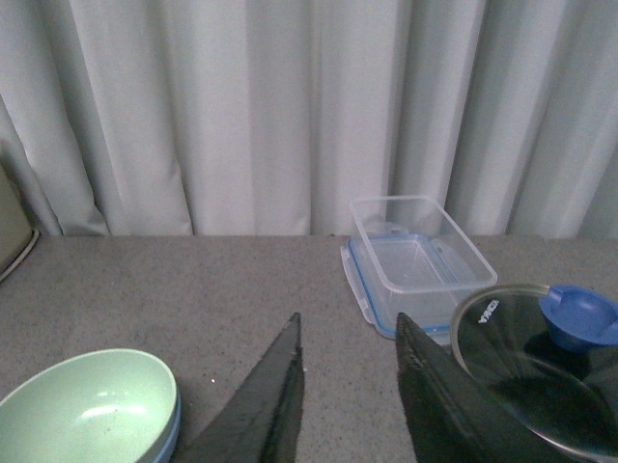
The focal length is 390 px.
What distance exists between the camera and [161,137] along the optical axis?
529mm

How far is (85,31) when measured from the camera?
0.44m

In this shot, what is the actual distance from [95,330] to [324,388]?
11.05 inches

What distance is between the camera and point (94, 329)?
45.3 centimetres

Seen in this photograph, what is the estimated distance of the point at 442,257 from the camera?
0.55m

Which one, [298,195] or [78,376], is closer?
[78,376]

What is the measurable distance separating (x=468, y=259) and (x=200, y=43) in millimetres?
427

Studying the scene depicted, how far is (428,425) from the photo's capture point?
7.5 cm

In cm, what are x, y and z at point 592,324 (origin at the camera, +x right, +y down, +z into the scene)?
(20.0, 6.2, 26.9)

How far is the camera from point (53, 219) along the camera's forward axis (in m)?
0.61

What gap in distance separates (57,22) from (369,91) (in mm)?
401

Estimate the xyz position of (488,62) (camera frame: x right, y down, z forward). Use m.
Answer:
(0.247, -0.241, 0.527)

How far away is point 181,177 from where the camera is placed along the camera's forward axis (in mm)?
580

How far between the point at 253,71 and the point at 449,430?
19.42 inches

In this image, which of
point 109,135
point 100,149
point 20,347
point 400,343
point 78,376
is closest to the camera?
point 400,343

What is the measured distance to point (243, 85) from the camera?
1.624ft

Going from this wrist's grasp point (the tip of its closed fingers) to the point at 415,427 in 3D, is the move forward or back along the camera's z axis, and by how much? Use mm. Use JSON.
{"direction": "back", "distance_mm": 19}

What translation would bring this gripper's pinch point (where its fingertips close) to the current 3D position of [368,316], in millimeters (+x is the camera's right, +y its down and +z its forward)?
(62, 73, 354)

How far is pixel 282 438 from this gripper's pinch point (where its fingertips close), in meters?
0.04

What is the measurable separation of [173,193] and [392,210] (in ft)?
1.11

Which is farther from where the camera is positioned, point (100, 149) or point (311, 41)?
point (100, 149)

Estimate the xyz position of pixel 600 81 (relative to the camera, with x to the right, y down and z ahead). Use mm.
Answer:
(393, -210, 516)

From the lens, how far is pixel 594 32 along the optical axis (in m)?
0.50

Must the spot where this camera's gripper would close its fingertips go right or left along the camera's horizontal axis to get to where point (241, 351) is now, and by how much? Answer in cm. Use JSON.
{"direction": "left", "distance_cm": 8.2}

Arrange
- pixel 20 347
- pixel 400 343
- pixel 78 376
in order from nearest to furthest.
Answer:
1. pixel 400 343
2. pixel 78 376
3. pixel 20 347

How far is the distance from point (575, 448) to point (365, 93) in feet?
1.43
